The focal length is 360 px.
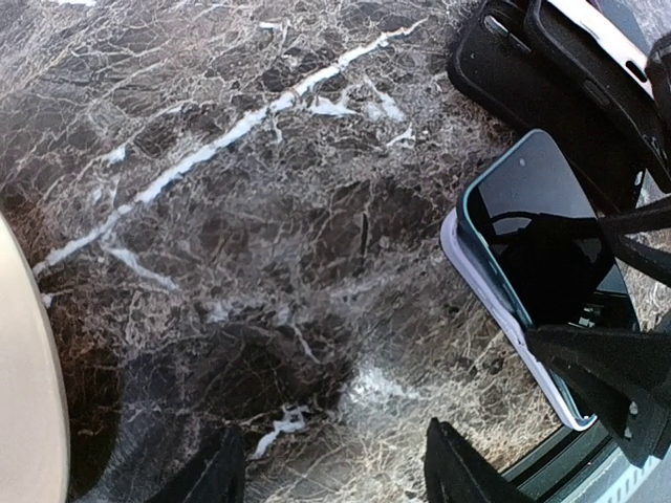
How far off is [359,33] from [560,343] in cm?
17.0

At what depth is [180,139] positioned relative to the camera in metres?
0.140

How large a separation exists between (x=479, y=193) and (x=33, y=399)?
0.207 m

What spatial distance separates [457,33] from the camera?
0.558 feet

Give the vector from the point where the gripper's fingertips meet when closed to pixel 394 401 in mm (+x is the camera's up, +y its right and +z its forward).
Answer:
(-10, 27, 52)

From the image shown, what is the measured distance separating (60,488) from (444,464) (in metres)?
0.141

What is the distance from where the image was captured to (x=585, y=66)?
0.140 meters

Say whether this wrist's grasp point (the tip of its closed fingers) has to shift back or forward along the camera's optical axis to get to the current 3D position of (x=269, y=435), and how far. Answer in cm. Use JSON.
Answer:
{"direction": "forward", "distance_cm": 4.2}

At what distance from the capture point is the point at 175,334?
0.133 meters

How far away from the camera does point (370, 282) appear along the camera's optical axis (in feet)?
0.485

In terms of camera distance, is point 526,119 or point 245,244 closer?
point 245,244

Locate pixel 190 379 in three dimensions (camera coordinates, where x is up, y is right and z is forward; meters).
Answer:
(-0.051, -0.055, 0.132)

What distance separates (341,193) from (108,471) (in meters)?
0.163

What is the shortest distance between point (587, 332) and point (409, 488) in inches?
4.18

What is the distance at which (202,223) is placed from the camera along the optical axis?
5.46 inches

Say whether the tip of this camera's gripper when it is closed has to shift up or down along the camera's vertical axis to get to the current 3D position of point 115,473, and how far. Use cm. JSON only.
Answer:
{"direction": "down", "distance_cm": 4.4}

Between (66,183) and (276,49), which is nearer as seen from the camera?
(66,183)

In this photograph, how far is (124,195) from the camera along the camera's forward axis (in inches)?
5.27

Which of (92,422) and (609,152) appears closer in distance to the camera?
(92,422)

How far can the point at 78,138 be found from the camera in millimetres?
132

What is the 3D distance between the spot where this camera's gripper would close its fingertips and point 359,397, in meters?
0.052

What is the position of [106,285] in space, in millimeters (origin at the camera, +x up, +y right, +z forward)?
(-14, -91, 129)

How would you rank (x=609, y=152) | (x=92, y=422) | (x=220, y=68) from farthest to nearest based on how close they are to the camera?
(x=609, y=152) → (x=220, y=68) → (x=92, y=422)

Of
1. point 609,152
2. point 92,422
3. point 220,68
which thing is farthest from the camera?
point 609,152

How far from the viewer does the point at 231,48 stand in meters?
0.147

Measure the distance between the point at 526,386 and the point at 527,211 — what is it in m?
0.089

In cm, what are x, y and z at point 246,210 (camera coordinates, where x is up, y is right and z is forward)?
(1.7, -3.2, 14.2)
